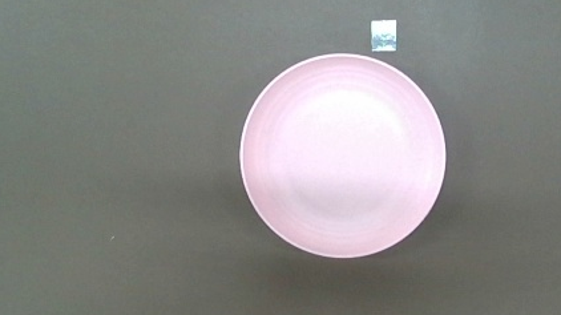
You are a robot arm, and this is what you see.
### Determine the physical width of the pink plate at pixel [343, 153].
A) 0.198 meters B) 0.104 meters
A) 0.198 meters

